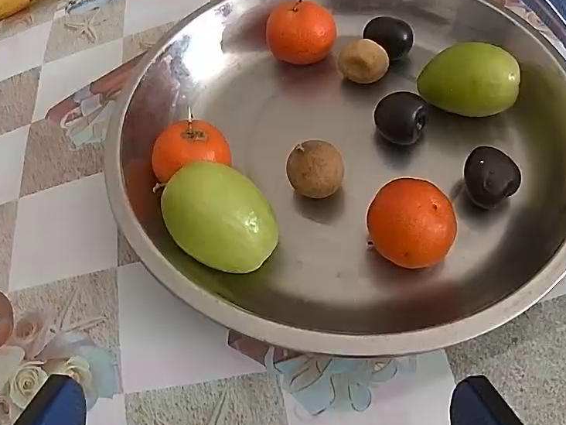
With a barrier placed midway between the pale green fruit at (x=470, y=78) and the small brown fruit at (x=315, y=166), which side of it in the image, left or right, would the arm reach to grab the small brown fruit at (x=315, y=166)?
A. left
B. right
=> A
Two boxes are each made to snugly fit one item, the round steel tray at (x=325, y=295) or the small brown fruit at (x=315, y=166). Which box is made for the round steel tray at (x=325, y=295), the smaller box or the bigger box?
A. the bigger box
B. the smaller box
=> A
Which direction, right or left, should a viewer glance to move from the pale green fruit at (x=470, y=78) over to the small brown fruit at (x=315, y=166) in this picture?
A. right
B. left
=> B
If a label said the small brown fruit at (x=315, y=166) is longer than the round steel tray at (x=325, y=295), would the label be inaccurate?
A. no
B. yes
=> B
